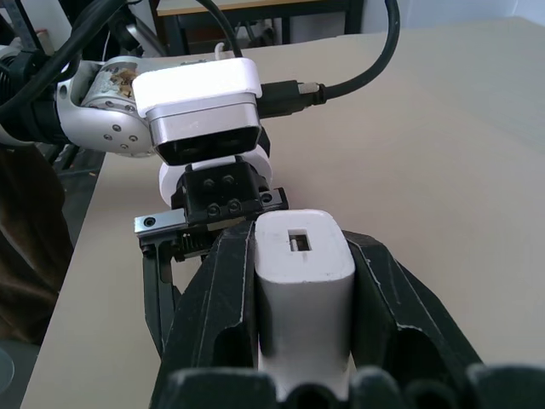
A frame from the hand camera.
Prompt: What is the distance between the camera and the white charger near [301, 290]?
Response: 2.7 in

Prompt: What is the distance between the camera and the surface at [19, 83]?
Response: 8.5 in

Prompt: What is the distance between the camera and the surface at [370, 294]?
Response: 2.6 in

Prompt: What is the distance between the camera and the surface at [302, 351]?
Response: 3.0 in

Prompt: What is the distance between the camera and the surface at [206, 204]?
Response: 6.4 in

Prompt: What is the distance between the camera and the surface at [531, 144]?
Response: 13.3 in

